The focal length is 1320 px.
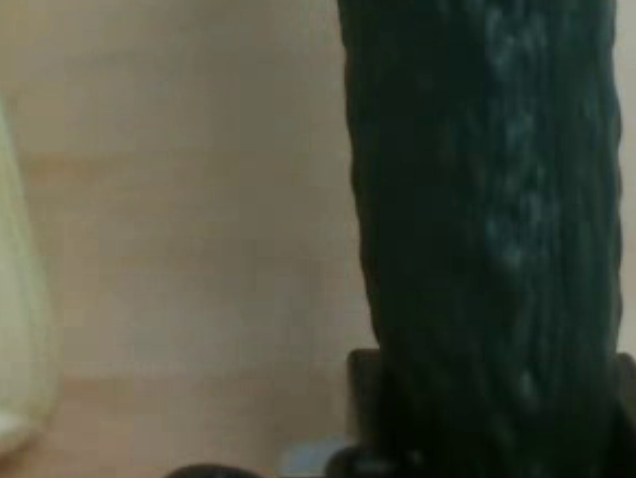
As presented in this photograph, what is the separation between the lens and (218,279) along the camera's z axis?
27.7 cm

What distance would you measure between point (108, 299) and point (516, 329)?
0.469ft

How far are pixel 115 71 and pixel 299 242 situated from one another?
55mm

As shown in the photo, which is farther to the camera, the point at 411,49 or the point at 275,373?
the point at 275,373

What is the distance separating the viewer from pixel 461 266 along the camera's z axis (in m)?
0.15

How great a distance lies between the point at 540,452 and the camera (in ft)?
0.51

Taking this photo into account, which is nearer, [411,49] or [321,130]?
[411,49]

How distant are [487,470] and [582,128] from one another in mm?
41

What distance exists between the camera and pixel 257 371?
27.4 centimetres

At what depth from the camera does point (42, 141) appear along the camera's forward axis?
0.28 metres

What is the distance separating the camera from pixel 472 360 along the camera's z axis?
15.2cm

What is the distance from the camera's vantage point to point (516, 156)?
14.9 centimetres

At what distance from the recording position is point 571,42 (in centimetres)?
15.1

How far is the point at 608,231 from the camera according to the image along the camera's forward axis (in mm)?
157

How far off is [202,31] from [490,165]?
0.480ft

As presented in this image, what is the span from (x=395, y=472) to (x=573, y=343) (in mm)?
29

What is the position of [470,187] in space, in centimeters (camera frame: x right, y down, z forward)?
(1.7, -0.6, 14.9)

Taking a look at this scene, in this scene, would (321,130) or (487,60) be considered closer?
(487,60)

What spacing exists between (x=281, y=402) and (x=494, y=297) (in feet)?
0.42

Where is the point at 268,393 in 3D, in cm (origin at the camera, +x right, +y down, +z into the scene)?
(-1.0, 3.2, 27.3)

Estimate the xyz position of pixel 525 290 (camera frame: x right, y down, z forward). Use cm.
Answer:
(2.3, 0.6, 15.1)
